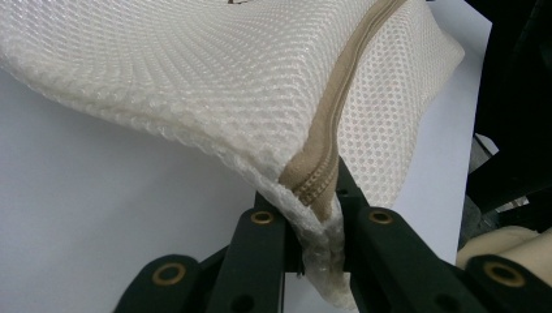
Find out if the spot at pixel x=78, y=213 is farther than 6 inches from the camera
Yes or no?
No.
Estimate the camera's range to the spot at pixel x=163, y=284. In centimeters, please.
5.2 centimeters.
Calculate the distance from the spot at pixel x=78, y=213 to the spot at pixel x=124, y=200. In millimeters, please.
14 millimeters.
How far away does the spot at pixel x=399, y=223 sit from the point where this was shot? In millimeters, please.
67 millimeters.
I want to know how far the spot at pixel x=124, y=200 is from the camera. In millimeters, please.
99 millimeters.
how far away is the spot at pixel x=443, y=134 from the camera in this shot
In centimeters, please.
20.4 centimeters.
